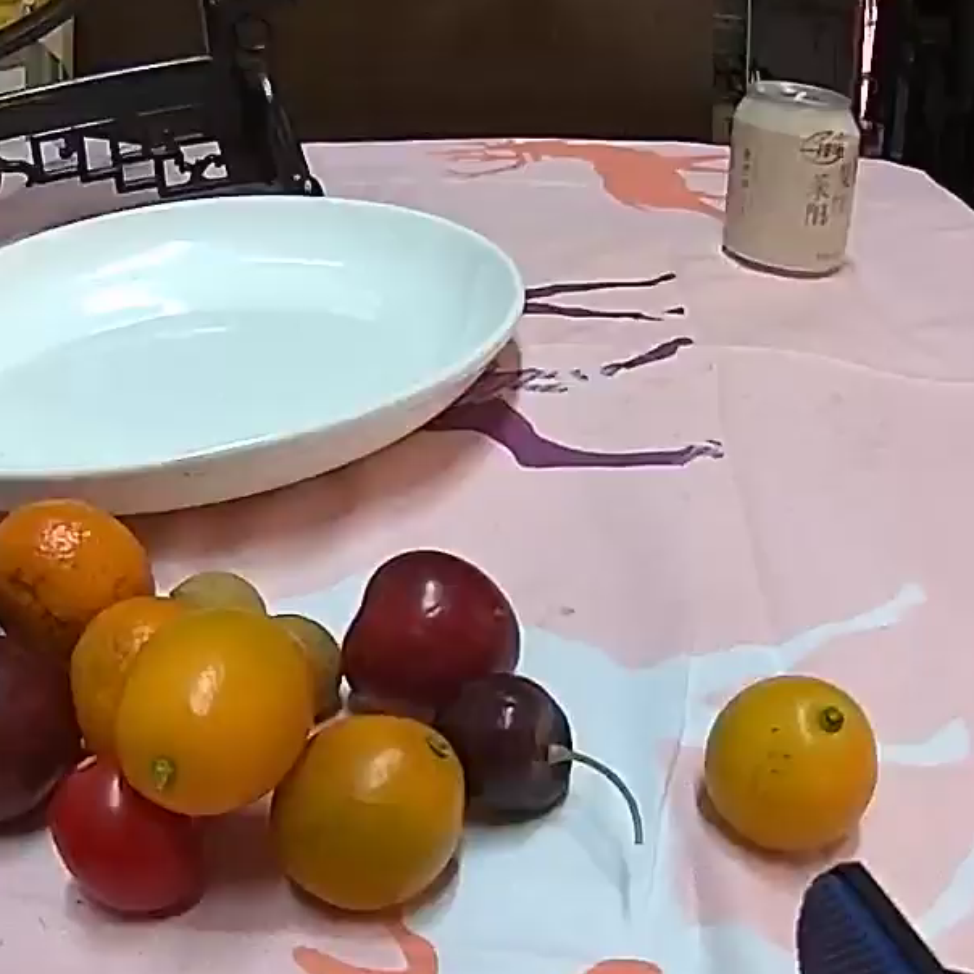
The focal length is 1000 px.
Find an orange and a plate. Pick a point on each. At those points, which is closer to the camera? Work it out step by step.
Orange: pixel (213, 724), depth ≈ 16.2 cm
Plate: pixel (186, 353), depth ≈ 38.3 cm
Comparison: 16.2 < 38.3
Answer: orange
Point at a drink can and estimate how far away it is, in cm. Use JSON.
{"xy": [795, 142], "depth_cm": 40.3}
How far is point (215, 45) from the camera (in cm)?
51.0
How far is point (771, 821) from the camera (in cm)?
17.9
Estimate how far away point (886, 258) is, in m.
0.460
